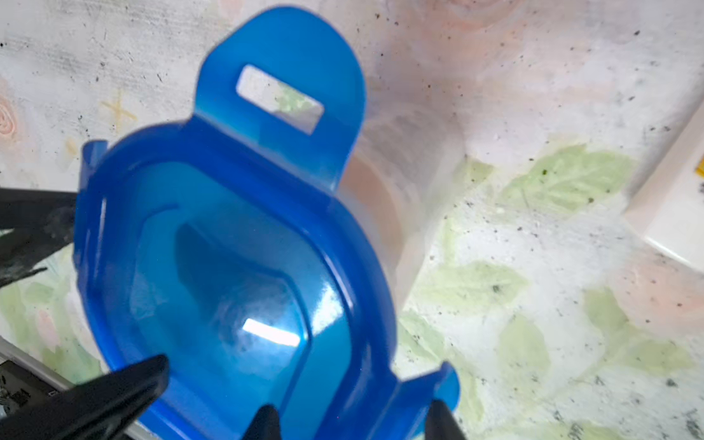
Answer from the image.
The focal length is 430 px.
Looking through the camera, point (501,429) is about twenty-six centimetres away.
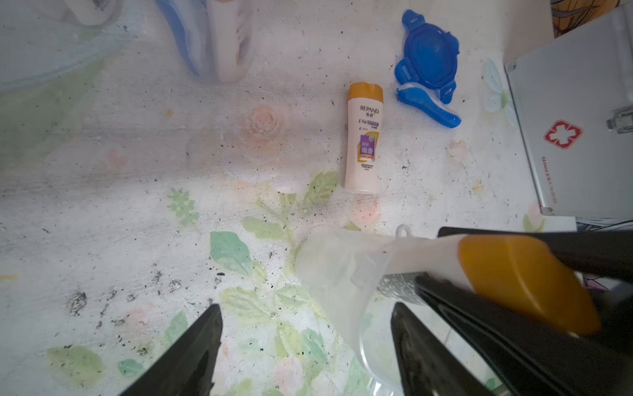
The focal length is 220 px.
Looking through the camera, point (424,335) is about seven centimetres away.
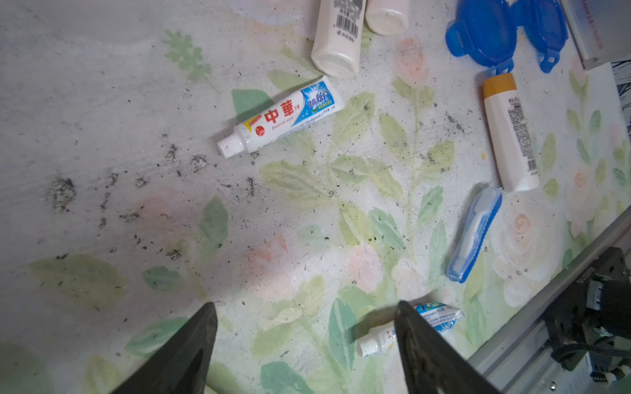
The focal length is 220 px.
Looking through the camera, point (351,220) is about eighteen centimetres away.
